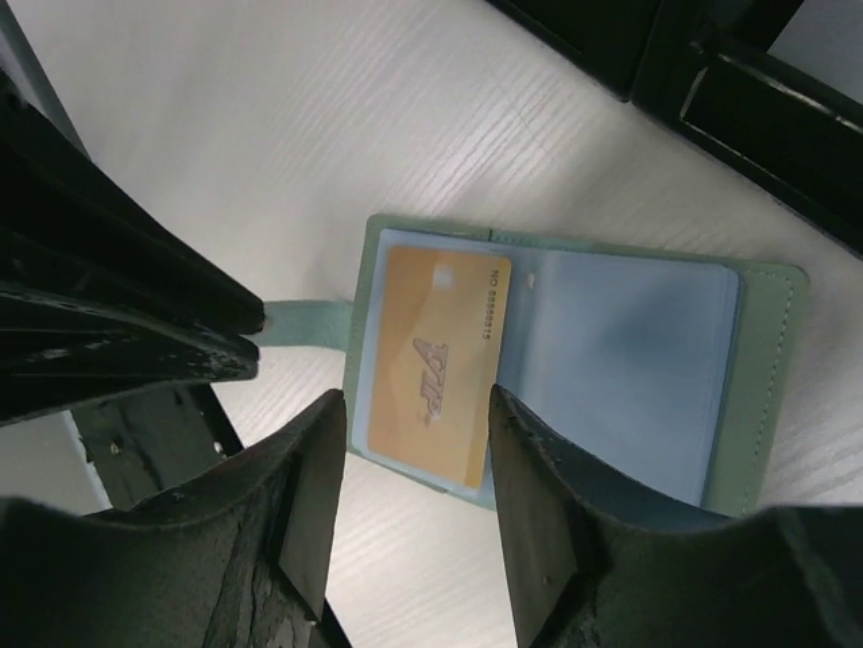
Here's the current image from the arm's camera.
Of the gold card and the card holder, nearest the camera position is the card holder.
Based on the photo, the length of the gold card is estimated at 3.4 inches.
